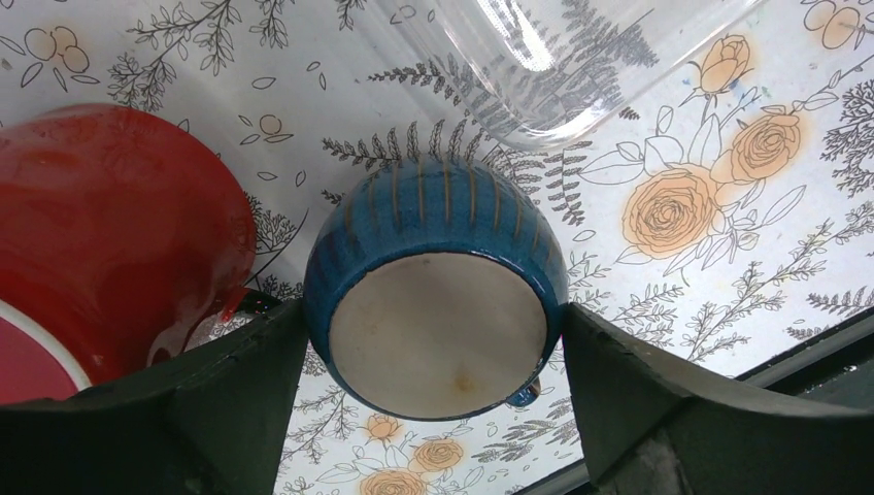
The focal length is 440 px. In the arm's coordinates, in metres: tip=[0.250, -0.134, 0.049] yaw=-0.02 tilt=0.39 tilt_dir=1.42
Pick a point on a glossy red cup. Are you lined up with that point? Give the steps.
Glossy red cup: pixel (113, 237)
Where the gripper would land: (432, 308)
Offset right in the image ≈ -0.080 m
Offset up in the image ≈ 0.038 m
Image right, in the arm's axes = (cos(yaw), sin(yaw)) = (cos(-0.02), sin(-0.02)) = (1.000, -0.020)
Image up, in the arm's axes = (-sin(yaw), cos(yaw)) = (0.020, 1.000)
Move = offset right * image right + offset up * image up = -0.080 * (1.000, -0.020) + 0.038 * (0.020, 1.000) = (-0.079, 0.040) m
Target = tip + move = (0.250, -0.134) + (-0.079, 0.040) = (0.171, -0.094) m
Distance to move = sqrt((-0.079)^2 + 0.040^2) = 0.089 m
Lined up (within 0.02 m)? 0.089 >= 0.02, so no
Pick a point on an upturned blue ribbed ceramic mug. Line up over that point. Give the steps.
Upturned blue ribbed ceramic mug: pixel (443, 211)
Where the gripper would land: (432, 308)
Offset right in the image ≈ 0.002 m
Offset up in the image ≈ 0.040 m
Image right, in the arm's axes = (cos(yaw), sin(yaw)) = (cos(-0.02), sin(-0.02)) = (1.000, -0.020)
Image up, in the arm's axes = (-sin(yaw), cos(yaw)) = (0.020, 1.000)
Move = offset right * image right + offset up * image up = 0.002 * (1.000, -0.020) + 0.040 * (0.020, 1.000) = (0.003, 0.040) m
Target = tip + move = (0.250, -0.134) + (0.003, 0.040) = (0.253, -0.094) m
Distance to move = sqrt(0.003^2 + 0.040^2) = 0.040 m
Lined up to begin with (within 0.02 m)? 0.040 >= 0.02, so no
